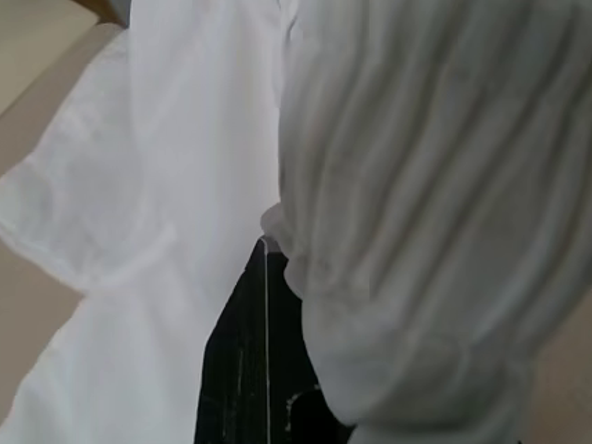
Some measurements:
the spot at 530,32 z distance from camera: 79 millimetres
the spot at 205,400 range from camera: 70 millimetres
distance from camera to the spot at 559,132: 82 millimetres
